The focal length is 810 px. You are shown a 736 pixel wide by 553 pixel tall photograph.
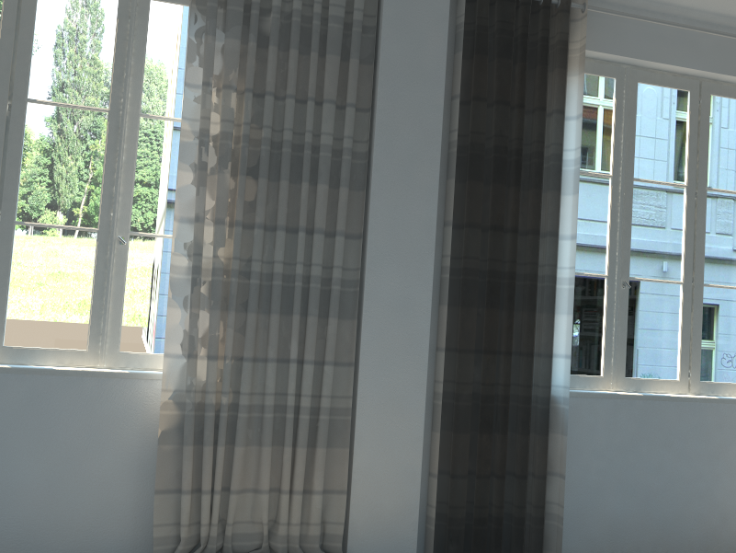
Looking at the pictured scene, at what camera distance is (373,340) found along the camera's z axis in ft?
13.8

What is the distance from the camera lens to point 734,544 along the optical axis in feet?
16.2

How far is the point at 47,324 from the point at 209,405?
88cm

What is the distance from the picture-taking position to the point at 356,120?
433 cm

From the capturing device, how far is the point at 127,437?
3.98m

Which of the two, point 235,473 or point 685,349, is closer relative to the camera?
point 235,473

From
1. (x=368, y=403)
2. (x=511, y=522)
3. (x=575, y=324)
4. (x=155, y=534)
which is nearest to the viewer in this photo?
(x=155, y=534)

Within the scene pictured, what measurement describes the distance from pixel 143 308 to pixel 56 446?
0.77 m

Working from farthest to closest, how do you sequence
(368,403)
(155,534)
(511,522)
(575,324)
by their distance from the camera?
1. (575,324)
2. (511,522)
3. (368,403)
4. (155,534)

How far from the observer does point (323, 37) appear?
4289 mm

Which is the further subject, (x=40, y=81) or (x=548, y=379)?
(x=548, y=379)

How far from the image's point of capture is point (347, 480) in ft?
13.9

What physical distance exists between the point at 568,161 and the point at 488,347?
1.19 m

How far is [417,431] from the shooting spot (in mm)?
4265

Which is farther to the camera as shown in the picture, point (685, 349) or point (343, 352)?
point (685, 349)

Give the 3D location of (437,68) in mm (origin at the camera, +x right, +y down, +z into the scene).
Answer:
(377, -1120, 4370)

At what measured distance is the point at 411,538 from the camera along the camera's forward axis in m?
4.24

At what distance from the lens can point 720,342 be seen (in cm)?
508

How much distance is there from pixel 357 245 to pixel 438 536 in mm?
1617

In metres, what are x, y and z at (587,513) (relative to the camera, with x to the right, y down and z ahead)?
(1.25, 1.35, 4.66)

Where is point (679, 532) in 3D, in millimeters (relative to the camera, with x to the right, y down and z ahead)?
(1843, 1511, 4822)

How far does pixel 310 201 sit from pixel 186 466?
4.74 feet

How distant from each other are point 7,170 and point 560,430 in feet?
10.5
